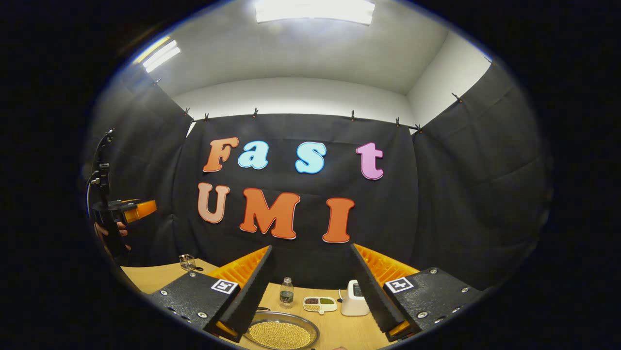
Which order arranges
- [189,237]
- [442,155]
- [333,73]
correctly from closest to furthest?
[442,155] → [189,237] → [333,73]

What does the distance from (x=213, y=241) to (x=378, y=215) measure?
1.014 m

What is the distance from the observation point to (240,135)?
1002mm

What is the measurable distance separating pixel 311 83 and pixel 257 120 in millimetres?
1600

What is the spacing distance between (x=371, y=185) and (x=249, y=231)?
759 mm

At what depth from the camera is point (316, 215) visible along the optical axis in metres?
0.845

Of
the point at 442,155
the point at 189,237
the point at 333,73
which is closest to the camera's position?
the point at 442,155

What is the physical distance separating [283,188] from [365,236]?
1.792ft

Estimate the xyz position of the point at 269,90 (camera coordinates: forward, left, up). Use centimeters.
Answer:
(189.2, 56.8, 167.5)

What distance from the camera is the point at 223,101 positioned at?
5.873 ft

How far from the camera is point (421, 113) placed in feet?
5.013

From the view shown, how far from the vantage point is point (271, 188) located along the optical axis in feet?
2.917

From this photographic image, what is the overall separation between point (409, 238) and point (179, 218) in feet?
4.972

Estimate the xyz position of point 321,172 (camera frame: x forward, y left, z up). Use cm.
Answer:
(89.6, -8.2, 11.1)

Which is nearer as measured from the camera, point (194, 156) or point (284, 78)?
point (194, 156)

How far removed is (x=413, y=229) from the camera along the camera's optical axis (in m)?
0.784

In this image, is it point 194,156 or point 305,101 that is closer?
point 194,156

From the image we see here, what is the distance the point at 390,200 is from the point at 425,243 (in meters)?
0.400

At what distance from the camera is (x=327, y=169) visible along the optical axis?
0.896 metres

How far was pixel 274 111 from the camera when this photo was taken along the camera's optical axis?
5.993 ft

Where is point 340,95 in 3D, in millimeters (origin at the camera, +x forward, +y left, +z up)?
(1852, -463, 1512)

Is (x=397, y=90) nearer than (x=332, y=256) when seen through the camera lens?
No

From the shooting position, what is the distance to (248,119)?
1040 mm
